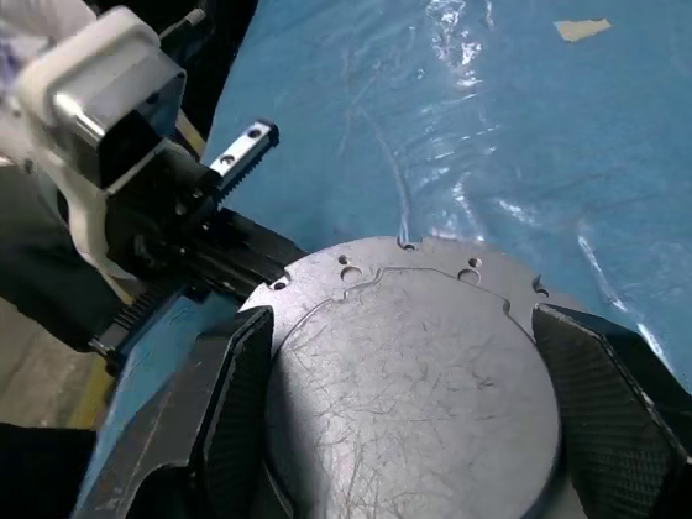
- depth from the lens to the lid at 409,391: 0.09 m
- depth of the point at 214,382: 0.07 m
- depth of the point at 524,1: 0.34 m
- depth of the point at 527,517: 0.07 m
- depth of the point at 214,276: 0.19 m
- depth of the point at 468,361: 0.09 m
